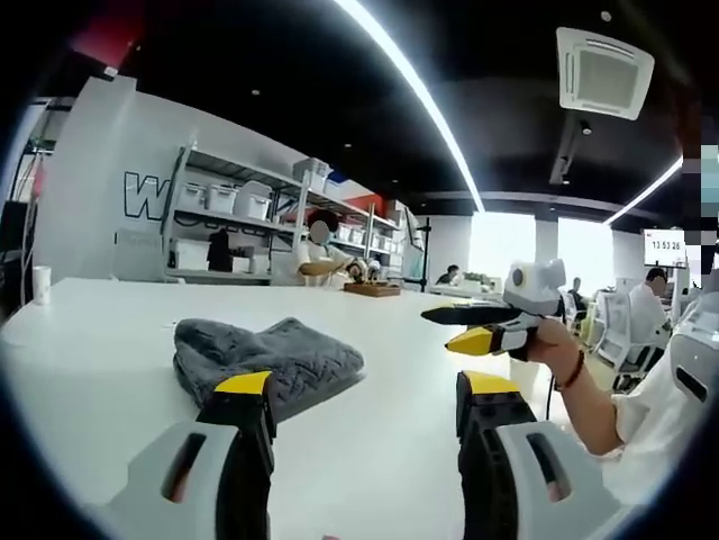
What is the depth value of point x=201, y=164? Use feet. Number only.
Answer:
6.2
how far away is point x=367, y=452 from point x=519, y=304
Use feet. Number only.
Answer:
0.8
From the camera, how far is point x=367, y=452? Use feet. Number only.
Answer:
0.6
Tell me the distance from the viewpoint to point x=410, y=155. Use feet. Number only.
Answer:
11.7
